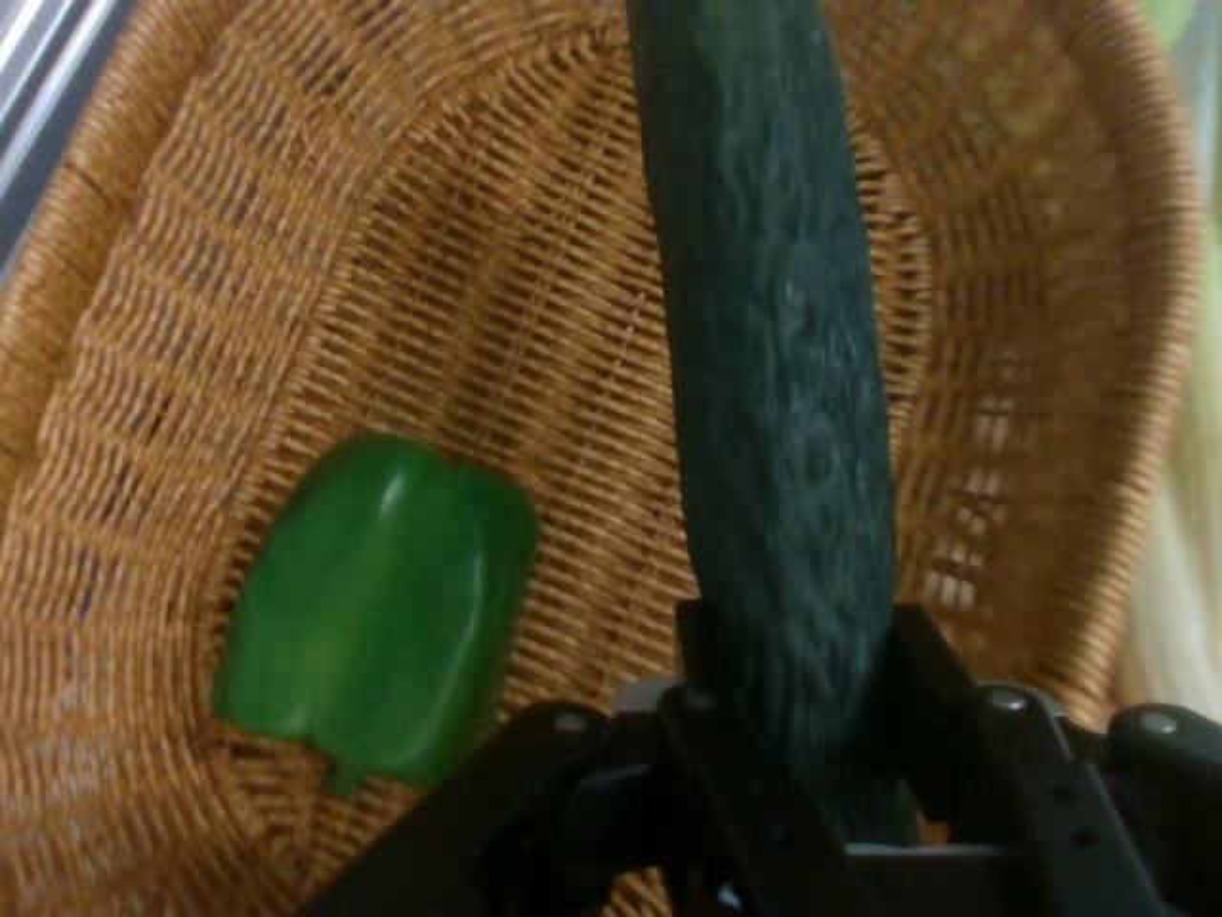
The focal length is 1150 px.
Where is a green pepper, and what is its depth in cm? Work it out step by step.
Location: (377, 608)
Edges: (246, 580), (508, 655)
Size in the image = √((508 - 246)² + (655 - 580)²) = 273 px
Physical size ≈ 6.6 cm
Distance = focal length · physical size / size in the image = 1150 · 6.6 / 273 = 27.8 cm
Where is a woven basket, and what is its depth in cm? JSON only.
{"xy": [170, 383], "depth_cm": 32.5}
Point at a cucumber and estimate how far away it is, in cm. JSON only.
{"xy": [774, 404], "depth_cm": 15.2}
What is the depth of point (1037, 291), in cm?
29.6
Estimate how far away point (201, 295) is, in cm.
32.9
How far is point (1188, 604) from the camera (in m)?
0.28
